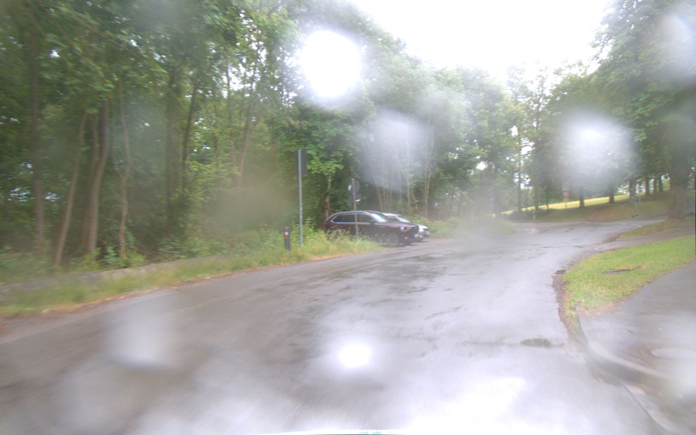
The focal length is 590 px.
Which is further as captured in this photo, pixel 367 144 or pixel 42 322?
pixel 367 144

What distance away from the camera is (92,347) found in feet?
21.2

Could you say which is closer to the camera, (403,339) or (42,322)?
(403,339)

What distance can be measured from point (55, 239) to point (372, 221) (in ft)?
47.3

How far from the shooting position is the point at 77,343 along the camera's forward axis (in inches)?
270

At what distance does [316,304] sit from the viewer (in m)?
9.41

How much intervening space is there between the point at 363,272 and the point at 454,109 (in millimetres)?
34360

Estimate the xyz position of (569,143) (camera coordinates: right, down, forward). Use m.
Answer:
(22.56, -7.05, 61.27)

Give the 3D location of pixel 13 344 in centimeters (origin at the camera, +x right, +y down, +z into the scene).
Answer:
(-392, 143, 673)

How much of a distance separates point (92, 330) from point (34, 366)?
1677 millimetres

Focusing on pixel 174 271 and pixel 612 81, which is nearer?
pixel 174 271

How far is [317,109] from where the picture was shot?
142ft

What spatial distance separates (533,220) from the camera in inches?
2667

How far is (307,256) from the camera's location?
1814 centimetres

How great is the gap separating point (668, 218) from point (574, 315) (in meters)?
21.0

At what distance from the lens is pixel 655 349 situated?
19.8 feet

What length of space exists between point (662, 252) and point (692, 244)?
2.04 metres

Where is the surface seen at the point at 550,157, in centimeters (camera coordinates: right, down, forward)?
(2084, -571, 6194)

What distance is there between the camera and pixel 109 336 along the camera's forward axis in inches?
282

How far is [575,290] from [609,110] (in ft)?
62.5

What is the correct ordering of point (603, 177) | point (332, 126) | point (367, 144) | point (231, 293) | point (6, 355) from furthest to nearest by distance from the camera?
1. point (603, 177)
2. point (367, 144)
3. point (332, 126)
4. point (231, 293)
5. point (6, 355)

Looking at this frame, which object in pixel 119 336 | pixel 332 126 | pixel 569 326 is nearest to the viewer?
pixel 119 336

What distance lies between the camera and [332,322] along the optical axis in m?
8.29
